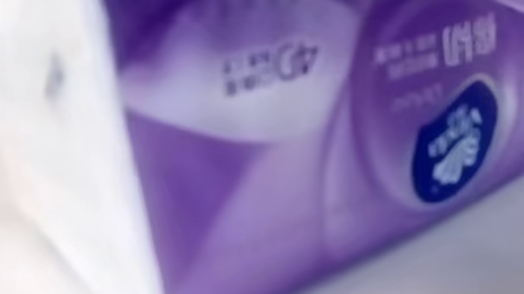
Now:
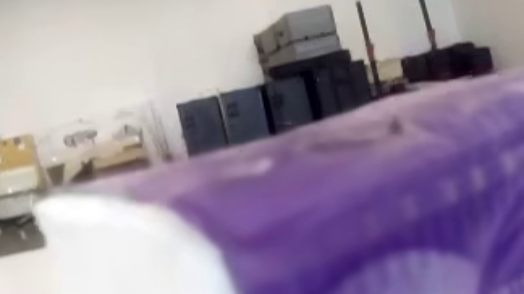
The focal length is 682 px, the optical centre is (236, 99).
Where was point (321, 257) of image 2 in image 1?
out of view
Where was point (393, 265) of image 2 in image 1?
out of view
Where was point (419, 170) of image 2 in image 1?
out of view
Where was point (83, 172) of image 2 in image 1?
hidden
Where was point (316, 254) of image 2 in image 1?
out of view
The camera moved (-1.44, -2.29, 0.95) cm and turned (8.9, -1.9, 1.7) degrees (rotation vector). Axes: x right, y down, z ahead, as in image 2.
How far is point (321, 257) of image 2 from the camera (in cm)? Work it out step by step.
Same point in image 1: out of view, so can't triangulate
Depth by eye: about 8.2 cm
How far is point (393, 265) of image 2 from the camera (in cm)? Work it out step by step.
Same point in image 1: out of view, so can't triangulate
Depth by eye: about 8.7 cm
